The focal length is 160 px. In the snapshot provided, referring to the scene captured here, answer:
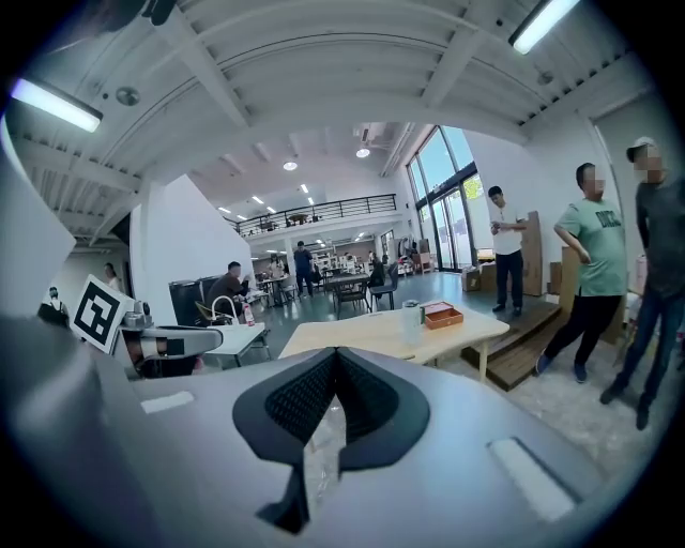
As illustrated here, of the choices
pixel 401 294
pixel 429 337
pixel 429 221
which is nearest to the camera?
pixel 429 337

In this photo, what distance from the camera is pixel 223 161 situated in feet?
16.415

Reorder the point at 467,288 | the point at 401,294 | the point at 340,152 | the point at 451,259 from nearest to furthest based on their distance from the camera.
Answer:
the point at 467,288 < the point at 401,294 < the point at 451,259 < the point at 340,152

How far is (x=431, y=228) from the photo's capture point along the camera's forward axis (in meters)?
4.977

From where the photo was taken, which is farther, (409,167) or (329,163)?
(329,163)

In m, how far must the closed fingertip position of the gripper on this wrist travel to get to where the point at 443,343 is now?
0.913

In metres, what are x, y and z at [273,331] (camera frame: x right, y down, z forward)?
(-1.069, 0.970, 2.393)

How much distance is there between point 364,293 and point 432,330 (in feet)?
5.329

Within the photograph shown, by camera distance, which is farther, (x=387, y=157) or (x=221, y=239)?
(x=387, y=157)

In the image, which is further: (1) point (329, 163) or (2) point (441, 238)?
(1) point (329, 163)

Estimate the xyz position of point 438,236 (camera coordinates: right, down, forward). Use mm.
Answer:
(3153, -1113, 4744)

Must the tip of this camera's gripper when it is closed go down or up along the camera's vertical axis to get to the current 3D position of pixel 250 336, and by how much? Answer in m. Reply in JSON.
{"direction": "down", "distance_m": 0.472}

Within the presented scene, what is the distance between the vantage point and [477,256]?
3.286m

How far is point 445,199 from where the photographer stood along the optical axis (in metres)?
3.997

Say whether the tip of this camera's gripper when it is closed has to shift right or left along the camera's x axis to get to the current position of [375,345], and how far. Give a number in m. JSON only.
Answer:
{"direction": "right", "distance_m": 0.204}

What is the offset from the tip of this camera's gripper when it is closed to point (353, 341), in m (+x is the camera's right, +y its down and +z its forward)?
(0.088, 0.391, 0.850)

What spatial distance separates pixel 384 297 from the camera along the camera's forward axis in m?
3.467

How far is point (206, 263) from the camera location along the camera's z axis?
2.762 m

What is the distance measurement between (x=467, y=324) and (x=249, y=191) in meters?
8.135

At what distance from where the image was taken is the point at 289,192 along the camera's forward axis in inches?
260.43

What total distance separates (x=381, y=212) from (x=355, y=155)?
2.798 meters

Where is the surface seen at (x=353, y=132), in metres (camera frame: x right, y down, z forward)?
(0.427, -4.526, 4.372)

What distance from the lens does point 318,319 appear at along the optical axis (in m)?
2.673

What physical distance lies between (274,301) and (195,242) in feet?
7.707

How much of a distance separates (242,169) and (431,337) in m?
8.534

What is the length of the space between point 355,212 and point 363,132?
3.248 meters

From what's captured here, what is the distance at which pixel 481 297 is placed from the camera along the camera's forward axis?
2.213 meters
